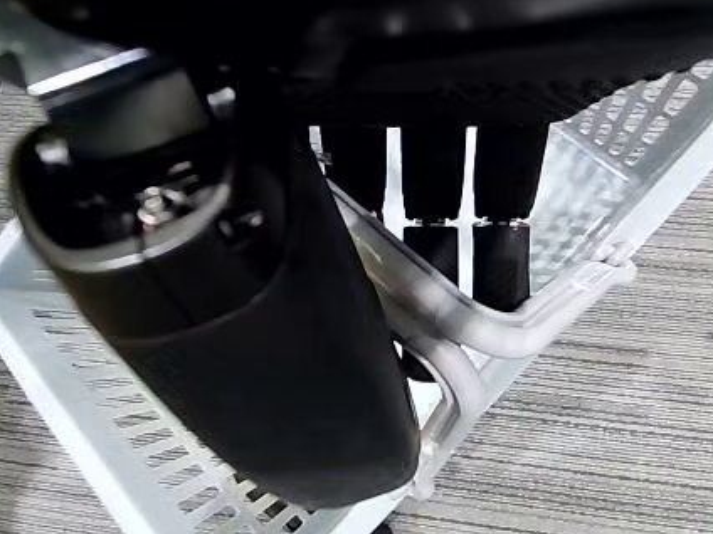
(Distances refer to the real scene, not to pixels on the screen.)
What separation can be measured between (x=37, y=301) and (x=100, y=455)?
0.352 ft

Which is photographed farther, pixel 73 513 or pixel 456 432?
pixel 73 513

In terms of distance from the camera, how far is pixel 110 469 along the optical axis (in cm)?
27.9

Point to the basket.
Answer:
(66,370)

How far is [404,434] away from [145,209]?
4.9cm

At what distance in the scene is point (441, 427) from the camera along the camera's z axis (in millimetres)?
138

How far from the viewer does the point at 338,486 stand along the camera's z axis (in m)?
0.075

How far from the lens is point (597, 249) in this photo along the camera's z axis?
180 mm

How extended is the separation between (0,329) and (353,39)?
32.4 centimetres

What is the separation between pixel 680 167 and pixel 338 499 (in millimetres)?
202

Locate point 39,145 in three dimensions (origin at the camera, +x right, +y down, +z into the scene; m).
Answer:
(-0.030, -0.011, 0.051)

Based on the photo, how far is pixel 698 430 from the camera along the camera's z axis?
51.0cm

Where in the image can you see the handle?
(501, 336)

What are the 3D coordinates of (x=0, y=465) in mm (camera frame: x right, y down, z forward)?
(-403, 228, 610)

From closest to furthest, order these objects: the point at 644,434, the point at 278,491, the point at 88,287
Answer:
the point at 88,287
the point at 278,491
the point at 644,434

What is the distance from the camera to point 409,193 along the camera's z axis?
0.136 metres

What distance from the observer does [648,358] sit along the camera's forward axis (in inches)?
21.17

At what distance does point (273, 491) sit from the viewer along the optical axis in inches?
2.89

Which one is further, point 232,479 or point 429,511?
point 429,511
